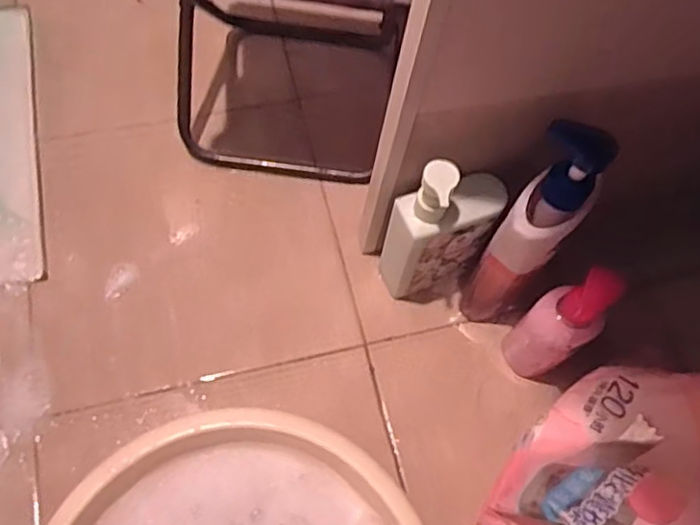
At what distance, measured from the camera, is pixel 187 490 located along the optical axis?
0.488 meters

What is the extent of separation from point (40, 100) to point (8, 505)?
44.7cm

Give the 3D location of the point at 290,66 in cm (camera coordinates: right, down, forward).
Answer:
(-7.5, -25.0, 78.3)

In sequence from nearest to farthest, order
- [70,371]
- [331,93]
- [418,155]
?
1. [418,155]
2. [70,371]
3. [331,93]

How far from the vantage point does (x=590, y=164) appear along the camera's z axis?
0.449 m

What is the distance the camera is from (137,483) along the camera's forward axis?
477mm

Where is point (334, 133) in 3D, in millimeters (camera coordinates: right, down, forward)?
(-19, -152, 721)

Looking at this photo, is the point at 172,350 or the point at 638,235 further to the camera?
the point at 638,235

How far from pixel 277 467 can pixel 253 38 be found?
21.52 inches

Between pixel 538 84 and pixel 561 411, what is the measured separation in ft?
0.956

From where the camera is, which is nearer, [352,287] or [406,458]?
[406,458]

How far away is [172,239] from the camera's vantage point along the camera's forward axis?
661mm

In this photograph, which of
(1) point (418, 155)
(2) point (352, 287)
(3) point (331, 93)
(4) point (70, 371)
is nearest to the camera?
(1) point (418, 155)

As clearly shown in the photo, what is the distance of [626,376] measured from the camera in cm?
53.8

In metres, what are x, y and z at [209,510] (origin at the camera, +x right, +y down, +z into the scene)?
(-0.112, 0.197, 0.489)

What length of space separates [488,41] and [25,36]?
0.613 m

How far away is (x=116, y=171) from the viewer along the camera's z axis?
68.1 centimetres

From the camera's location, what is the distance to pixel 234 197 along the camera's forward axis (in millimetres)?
692

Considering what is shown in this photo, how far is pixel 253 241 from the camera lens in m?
0.675

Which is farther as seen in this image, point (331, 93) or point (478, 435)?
point (331, 93)

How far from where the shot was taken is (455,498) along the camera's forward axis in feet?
1.915

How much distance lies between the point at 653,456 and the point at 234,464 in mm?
337

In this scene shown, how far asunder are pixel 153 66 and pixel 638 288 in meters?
0.655
